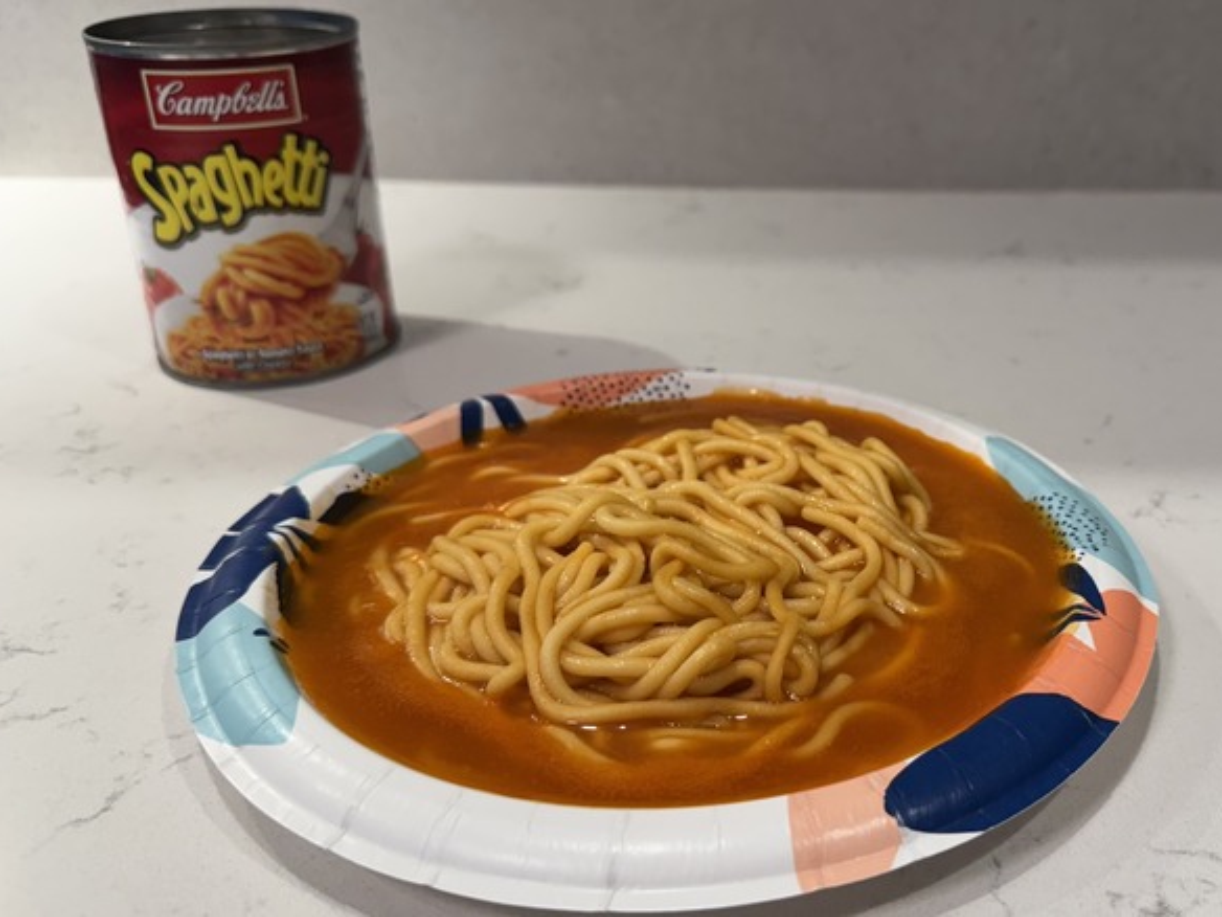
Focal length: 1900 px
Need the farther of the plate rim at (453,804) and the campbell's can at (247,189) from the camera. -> the campbell's can
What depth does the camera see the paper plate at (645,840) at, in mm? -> 400 millimeters from the camera.
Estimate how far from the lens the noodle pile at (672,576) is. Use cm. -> Close to 48.2 centimeters.
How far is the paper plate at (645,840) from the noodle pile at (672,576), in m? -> 0.097 meters or so.
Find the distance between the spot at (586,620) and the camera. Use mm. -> The camera is 473 millimeters from the spot at (586,620).
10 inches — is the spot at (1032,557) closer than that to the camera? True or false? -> false
